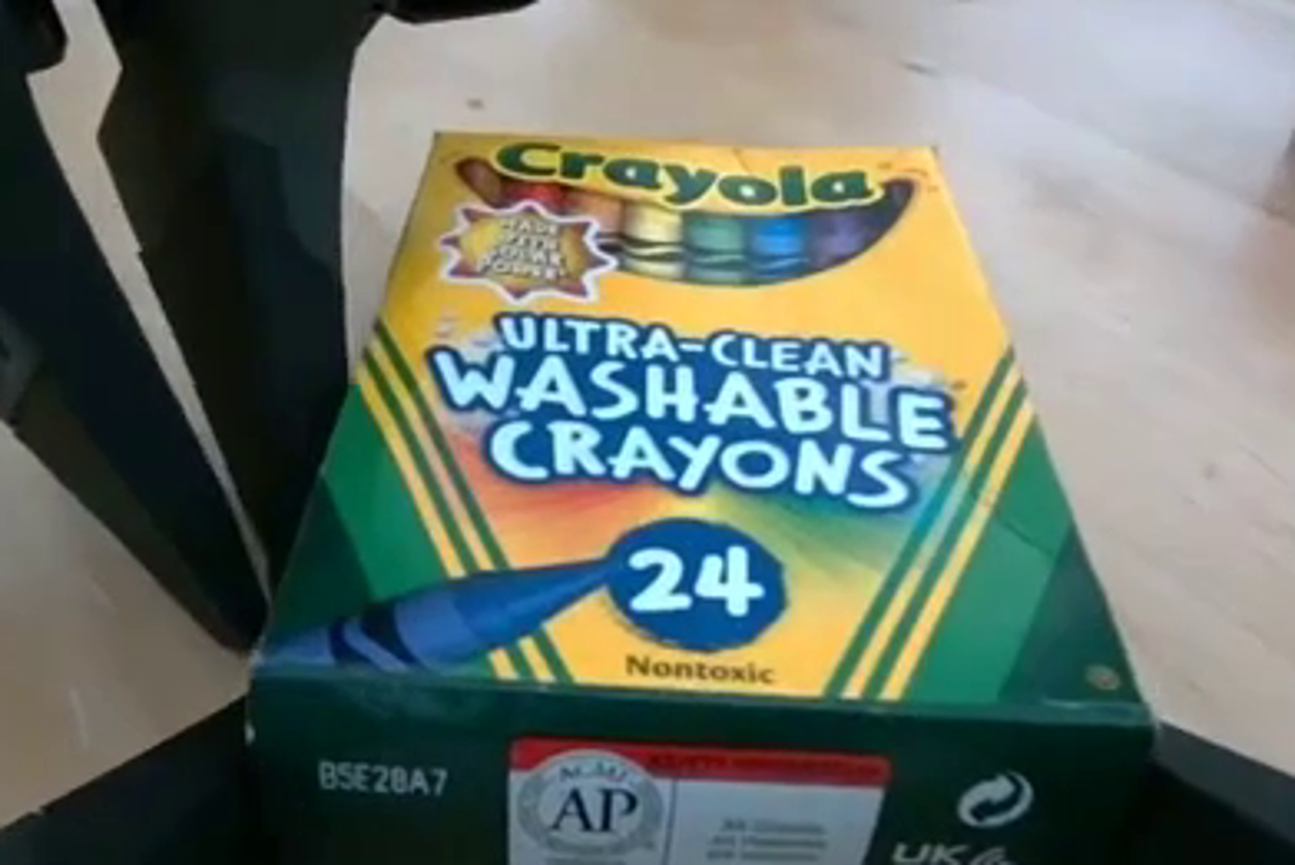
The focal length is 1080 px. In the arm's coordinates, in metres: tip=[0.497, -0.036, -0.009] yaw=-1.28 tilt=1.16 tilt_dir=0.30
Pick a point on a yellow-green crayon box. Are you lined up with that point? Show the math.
Yellow-green crayon box: at (697, 432)
Spot straight below the gripper: (655, 717)
Offset right in the image ≈ 0.004 m
Offset up in the image ≈ 0.017 m
Image right, in the arm's axes = (cos(yaw), sin(yaw)) = (cos(-1.28), sin(-1.28)) = (0.287, -0.958)
Image up, in the arm's axes = (-sin(yaw), cos(yaw)) = (0.958, 0.287)
Move = offset right · image right + offset up · image up = 0.004 · (0.287, -0.958) + 0.017 · (0.958, 0.287) = (0.017, 0.001) m
Target = tip + move = (0.497, -0.036) + (0.017, 0.001) = (0.514, -0.035) m
Distance to move = √(0.017² + 0.001²) = 0.017 m
Lined up (within 0.02 m)? 0.017 < 0.02, so yes
